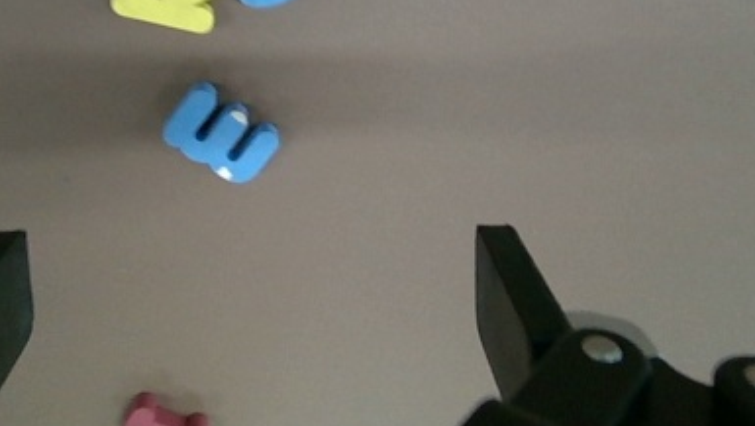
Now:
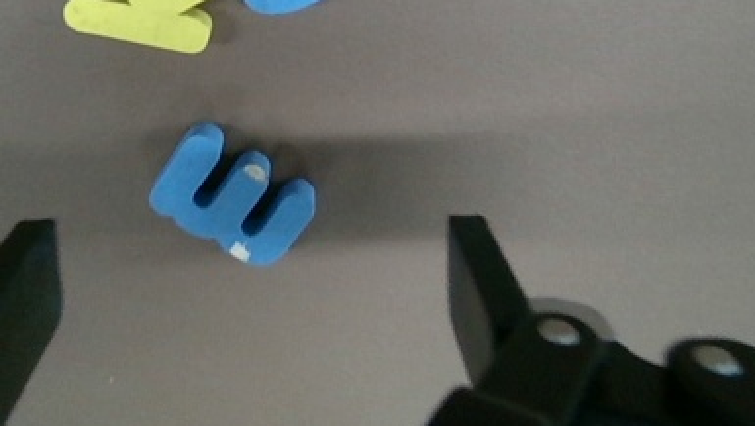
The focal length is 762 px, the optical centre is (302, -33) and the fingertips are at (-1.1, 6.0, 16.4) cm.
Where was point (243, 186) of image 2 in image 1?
[230, 126]
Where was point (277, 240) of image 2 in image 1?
[252, 164]
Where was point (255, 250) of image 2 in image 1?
[236, 171]
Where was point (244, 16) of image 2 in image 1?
[237, 8]
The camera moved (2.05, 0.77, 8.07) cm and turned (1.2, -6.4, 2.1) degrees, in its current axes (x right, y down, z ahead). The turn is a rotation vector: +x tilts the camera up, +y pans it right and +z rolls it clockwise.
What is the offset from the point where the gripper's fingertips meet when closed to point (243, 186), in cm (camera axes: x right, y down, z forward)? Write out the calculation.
Same point in image 1: (230, 126)
Lens distortion: small
Corrected for the turn = (230, 126) rotated by (-1.2, 6.4, -2.1) degrees = (321, 143)
Disparity in x = 321 - 243 = 78 px
Pixels from centre = 321 - 302 = 19 px
Depth = (focal length · move right - pixels from centre · move ahead) / disparity = (762 · 2.05 - 19 · 8.07) / 78 = (1562.1 - 153.33) / 78 = 1408.77 / 78 = 18.1 cm
Right of the camera = (x - centre x) · depth / focal length = (243 - 302) · 18.1 / 762 = -1.4 cm
Down from the camera = (y - centre y) · depth / focal length = (186 - (-33)) · 18.1 / 762 = 5.2 cm
From the fingertips = (right, down, depth) - fingertips = (-1.4, 5.2, 18.1) - (-1.1, 6.0, 16.4) = (-0.3, -0.8, 1.7) cm
Between the fingers? no
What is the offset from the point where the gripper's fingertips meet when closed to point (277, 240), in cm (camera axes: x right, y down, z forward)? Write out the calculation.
Same point in image 1: (252, 164)
Lens distortion: small
Corrected for the turn = (252, 164) rotated by (-1.2, 6.4, -2.1) degrees = (345, 181)
Disparity in x = 345 - 277 = 68 px
Pixels from centre = 345 - 302 = 43 px
Depth = (focal length · move right - pixels from centre · move ahead) / disparity = (762 · 2.05 - 43 · 8.07) / 68 = (1562.1 - 347.01) / 68 = 1215.09 / 68 = 17.9 cm
Right of the camera = (x - centre x) · depth / focal length = (277 - 302) · 17.9 / 762 = -0.6 cm
Down from the camera = (y - centre y) · depth / focal length = (240 - (-33)) · 17.9 / 762 = 6.4 cm
From the fingertips = (right, down, depth) - fingertips = (-0.6, 6.4, 17.9) - (-1.1, 6.0, 16.4) = (0.5, 0.4, 1.5) cm
Between the fingers? maybe
